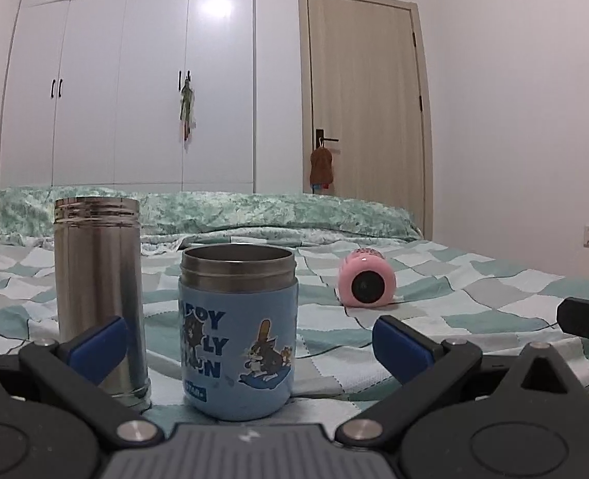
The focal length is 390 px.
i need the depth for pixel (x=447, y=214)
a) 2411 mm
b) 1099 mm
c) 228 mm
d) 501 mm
a)
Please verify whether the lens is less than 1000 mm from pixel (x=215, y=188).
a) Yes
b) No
b)
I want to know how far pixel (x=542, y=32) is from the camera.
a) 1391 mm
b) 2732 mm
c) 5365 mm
a)
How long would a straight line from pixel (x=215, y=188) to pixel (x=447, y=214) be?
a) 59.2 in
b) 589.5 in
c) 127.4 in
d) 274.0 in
a)
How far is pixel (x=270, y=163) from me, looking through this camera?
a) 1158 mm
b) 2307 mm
b)
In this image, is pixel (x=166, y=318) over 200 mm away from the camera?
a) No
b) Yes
b)
